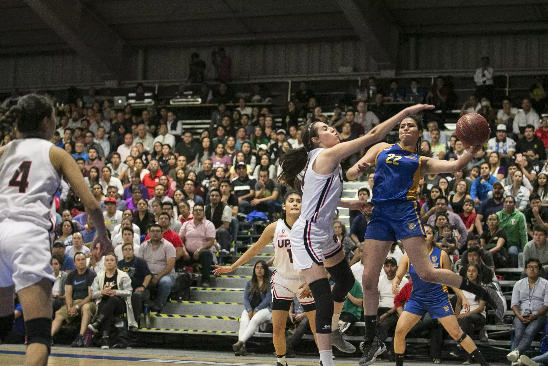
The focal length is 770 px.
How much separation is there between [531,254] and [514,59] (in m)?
10.7

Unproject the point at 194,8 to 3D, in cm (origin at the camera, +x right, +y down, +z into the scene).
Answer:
(-217, -471, 2101)

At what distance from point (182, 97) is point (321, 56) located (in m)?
4.39

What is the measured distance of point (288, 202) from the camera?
7368 mm

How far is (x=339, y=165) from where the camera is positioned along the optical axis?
5726 millimetres

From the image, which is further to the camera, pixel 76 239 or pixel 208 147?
pixel 208 147

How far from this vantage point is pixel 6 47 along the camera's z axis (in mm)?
25063

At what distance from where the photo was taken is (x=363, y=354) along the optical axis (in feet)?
21.2

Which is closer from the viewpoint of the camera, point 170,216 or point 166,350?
point 166,350

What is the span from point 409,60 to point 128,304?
12.5 m

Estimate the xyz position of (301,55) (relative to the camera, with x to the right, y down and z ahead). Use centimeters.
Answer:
(79, -374, 2261)

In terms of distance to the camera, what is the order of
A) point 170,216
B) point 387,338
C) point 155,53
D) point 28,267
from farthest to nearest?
point 155,53 > point 170,216 > point 387,338 > point 28,267

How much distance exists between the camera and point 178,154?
1640cm

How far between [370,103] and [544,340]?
9.84 metres

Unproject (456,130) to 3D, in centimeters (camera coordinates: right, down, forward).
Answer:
(147, -42, 620)

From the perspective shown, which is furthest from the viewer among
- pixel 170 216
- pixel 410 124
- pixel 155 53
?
pixel 155 53

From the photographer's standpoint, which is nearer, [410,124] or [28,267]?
[28,267]

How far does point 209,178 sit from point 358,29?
630 centimetres

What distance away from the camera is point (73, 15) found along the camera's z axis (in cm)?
2080

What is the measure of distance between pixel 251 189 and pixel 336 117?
3703 mm

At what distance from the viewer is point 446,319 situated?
758 centimetres

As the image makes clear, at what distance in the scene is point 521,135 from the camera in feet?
50.4

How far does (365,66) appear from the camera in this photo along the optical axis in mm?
21724
